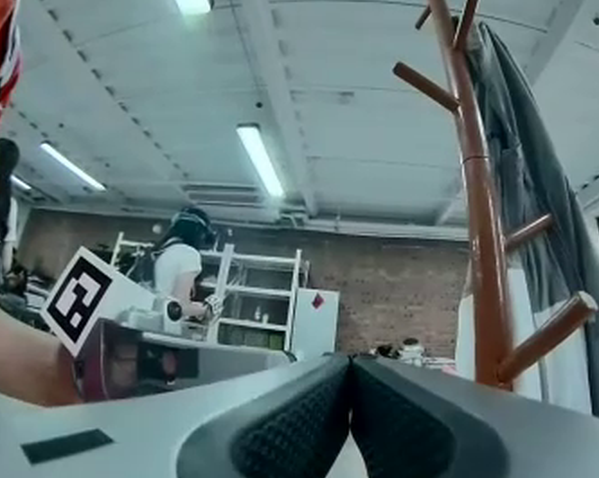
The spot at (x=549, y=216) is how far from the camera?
Roughly 21.5 centimeters.

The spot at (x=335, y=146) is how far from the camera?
Roughly 275.5 centimeters.

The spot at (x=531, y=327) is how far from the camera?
Roughly 17.4 centimeters.

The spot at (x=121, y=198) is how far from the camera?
Roughly 481.6 centimeters.

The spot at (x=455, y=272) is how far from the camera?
Roughly 362.1 centimeters.

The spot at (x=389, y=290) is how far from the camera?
Roughly 375.8 centimeters.

